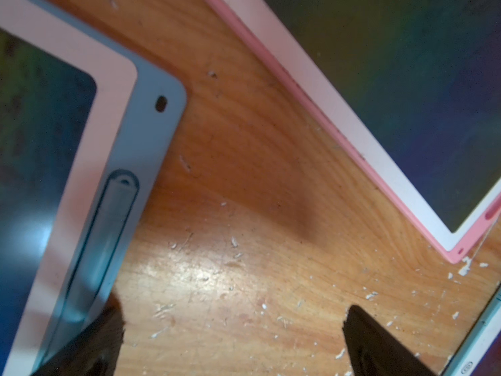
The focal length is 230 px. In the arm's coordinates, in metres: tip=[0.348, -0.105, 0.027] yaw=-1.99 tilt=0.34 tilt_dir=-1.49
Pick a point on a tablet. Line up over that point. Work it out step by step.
Tablet: pixel (421, 78)
Where the gripper would land: (222, 297)
Gap right in the image ≈ 0.092 m
Gap up in the image ≈ 0.091 m
Image right, in the arm's axes = (cos(yaw), sin(yaw)) = (cos(-1.99), sin(-1.99)) = (-0.407, -0.913)
Image up, in the arm's axes = (-sin(yaw), cos(yaw)) = (0.913, -0.407)
Move = gap right · image right + gap up · image up = 0.092 · (-0.407, -0.913) + 0.091 · (0.913, -0.407) = (0.046, -0.121) m
Goal = tip + move = (0.348, -0.105) + (0.046, -0.121) = (0.394, -0.226) m
Distance to move = √(0.046² + (-0.121)²) = 0.129 m
Lined up already (within 0.02 m)? 0.129 ≥ 0.02, so no
